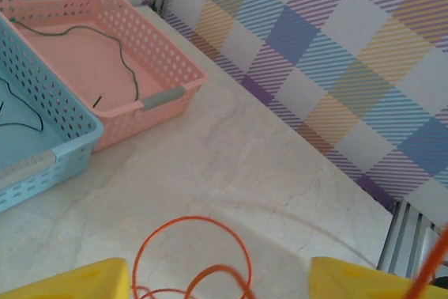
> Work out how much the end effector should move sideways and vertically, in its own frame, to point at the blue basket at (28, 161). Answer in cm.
Aligning the claw with the blue basket at (28, 161) in the gripper's frame takes 17.2 cm to the left and 5.5 cm down.
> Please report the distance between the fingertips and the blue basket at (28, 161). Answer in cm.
The gap between the jaw tips and the blue basket at (28, 161) is about 25.8 cm.
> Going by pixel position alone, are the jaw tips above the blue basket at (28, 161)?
No.
